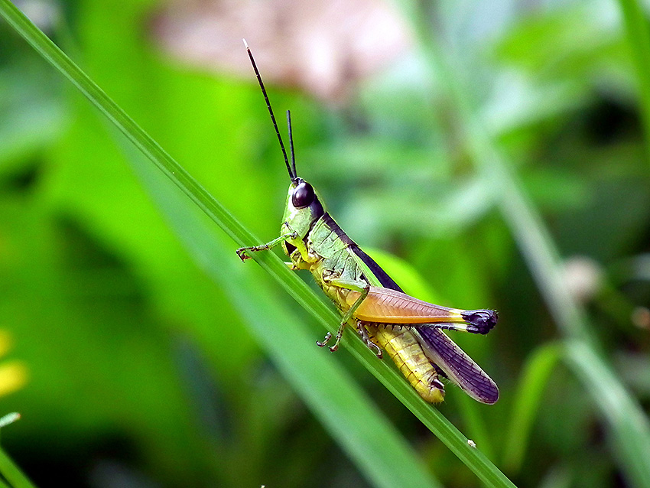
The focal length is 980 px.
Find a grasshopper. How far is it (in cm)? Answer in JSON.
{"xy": [375, 294], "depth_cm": 9.6}
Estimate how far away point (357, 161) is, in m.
0.137
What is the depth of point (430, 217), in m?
0.132
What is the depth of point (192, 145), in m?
0.143
